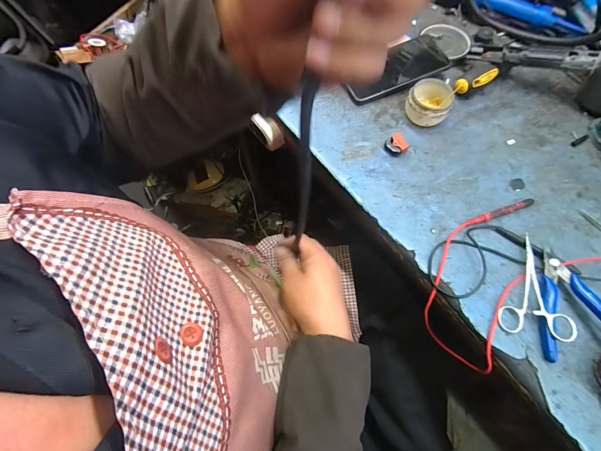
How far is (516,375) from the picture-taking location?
0.321 meters

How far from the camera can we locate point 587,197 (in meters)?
0.404

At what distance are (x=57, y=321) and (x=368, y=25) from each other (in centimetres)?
21.6

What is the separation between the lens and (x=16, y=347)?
141mm

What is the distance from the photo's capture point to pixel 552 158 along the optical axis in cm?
42.8

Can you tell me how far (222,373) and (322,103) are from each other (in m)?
0.394

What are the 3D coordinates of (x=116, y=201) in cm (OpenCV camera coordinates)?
(-15.2, -2.0, 24.9)

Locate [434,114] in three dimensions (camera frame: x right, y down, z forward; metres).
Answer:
(0.187, -0.154, 0.420)

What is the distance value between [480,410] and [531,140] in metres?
0.666

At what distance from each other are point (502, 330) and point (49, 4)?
2.097m

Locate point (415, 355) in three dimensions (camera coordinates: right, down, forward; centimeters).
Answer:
(34.3, 38.5, 89.7)

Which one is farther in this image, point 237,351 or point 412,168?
point 412,168

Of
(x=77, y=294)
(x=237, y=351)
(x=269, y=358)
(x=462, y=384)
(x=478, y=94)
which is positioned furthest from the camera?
(x=462, y=384)

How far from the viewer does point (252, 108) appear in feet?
0.749

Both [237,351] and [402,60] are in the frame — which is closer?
[237,351]

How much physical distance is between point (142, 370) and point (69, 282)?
0.060 meters

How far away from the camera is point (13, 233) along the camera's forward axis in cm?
15.9

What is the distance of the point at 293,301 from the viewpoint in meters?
0.352

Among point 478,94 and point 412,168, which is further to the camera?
point 478,94

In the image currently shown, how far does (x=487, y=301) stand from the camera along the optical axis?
1.125 ft

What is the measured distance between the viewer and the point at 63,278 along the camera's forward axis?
15.8 cm

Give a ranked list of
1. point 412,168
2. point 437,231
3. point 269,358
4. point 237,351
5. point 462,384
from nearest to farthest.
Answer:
point 237,351 → point 269,358 → point 437,231 → point 412,168 → point 462,384

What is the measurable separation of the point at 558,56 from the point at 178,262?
56.8 cm
